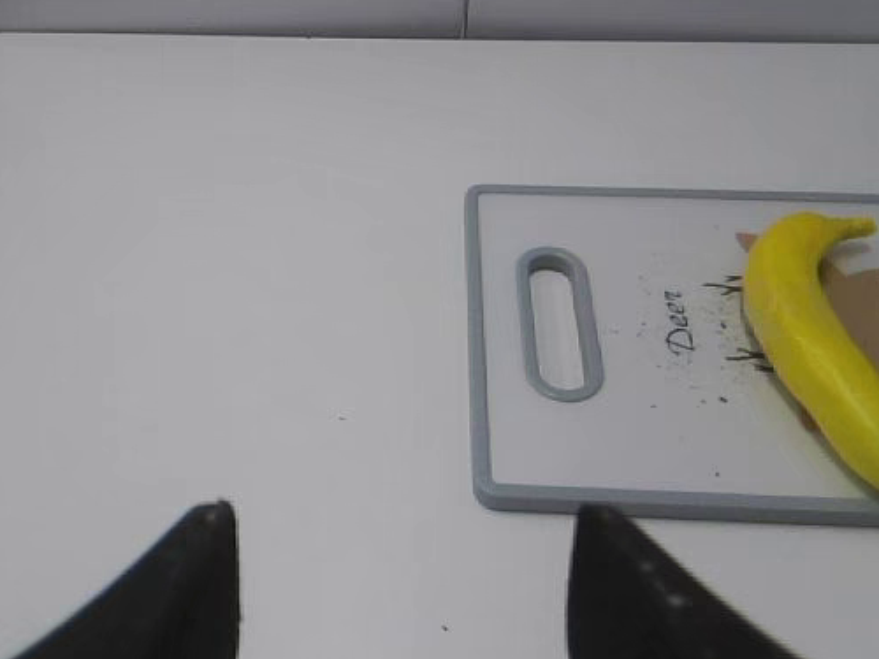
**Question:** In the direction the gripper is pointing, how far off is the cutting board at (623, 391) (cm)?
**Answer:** Approximately 30.0 cm.

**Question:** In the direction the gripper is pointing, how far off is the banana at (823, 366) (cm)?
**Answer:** Approximately 27.8 cm.

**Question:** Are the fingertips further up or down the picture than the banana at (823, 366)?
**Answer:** The fingertips are further down in the picture.

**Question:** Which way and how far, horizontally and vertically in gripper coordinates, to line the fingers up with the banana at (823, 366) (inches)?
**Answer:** Move 7.9 in right and 3.2 in down.

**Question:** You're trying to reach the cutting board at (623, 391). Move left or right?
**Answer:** Right, as far as I can tell.

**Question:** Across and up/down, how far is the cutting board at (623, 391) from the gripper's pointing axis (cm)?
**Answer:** Move 11.5 cm right and 10.5 cm down.

